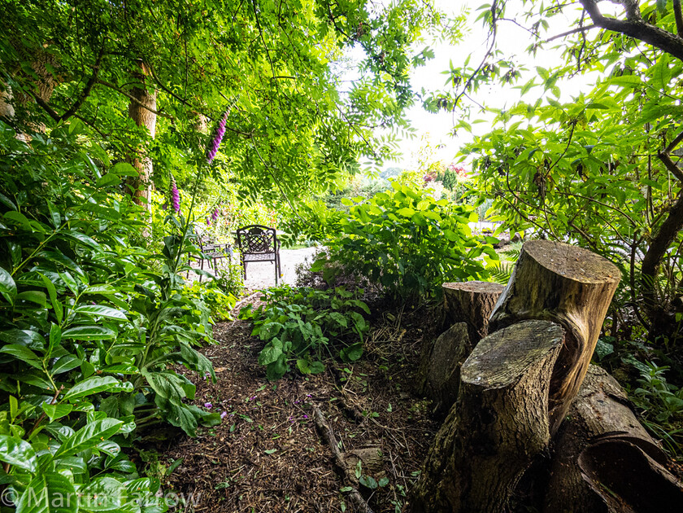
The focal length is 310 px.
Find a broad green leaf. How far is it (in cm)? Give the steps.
Location: (89, 436)
Edges: (54, 454), (119, 420)
Apparent size = √((119 - 54)² + (454 - 420)²) = 73 px
True size ≈ 13.5 cm
Depth = focal length × true size / apparent size = 310 × 13.5 / 73 = 57.3 cm
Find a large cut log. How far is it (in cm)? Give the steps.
Location: (562, 304)
Edges: (555, 242), (555, 431)
Apparent size = 431 - 242 = 189 px
True size ≈ 58.9 cm
Depth = focal length × true size / apparent size = 310 × 58.9 / 189 = 96.6 cm
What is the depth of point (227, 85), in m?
1.282
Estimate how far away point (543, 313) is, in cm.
98.2
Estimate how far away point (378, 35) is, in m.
1.190
